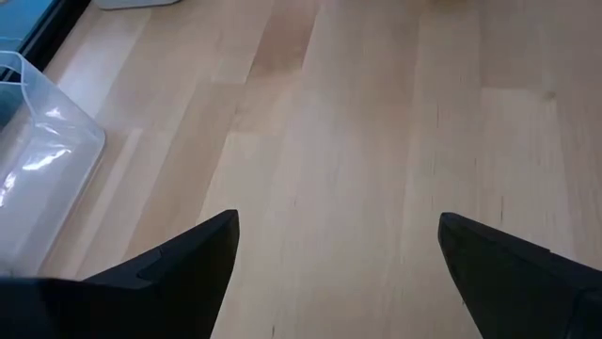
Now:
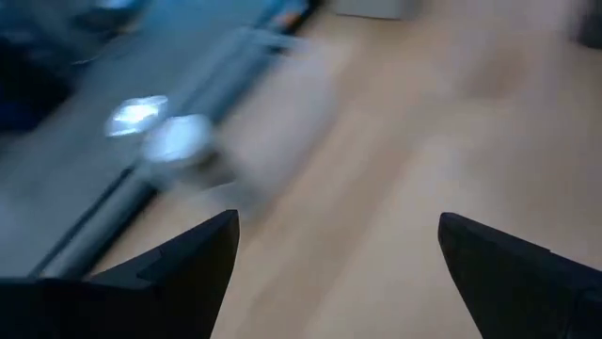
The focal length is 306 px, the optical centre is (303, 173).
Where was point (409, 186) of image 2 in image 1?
[213, 202]
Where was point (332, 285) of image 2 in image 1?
out of view
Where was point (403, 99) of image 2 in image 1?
[190, 94]
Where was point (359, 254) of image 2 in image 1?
hidden
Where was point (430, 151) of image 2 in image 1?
[230, 148]
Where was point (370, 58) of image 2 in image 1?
[147, 54]
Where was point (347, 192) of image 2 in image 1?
[140, 236]
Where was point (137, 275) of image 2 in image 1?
on the gripper
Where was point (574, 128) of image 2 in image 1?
[369, 78]
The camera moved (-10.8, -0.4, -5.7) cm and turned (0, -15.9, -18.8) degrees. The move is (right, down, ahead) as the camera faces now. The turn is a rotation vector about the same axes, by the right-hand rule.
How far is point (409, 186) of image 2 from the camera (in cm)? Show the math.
Match in image 1: (213, 202)
Lens distortion: small
Corrected for the turn = (213, 202) rotated by (0, 15.9, 18.8) degrees = (295, 185)
Parallax in x = 295 - 409 = -114 px
Pixels from centre = 295 - 303 = -8 px
Depth = (focal length * move right - pixels from centre * move ahead) / parallax = (306 * (-10.8) - (-8) * (-5.7)) / (-114) = (-3304.8 - 45.6) / (-114) = -3350.4 / (-114) = 29.4 cm
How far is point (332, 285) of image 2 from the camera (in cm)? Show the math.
Match in image 1: out of view, so can't triangulate
Depth by eye: about 26.6 cm
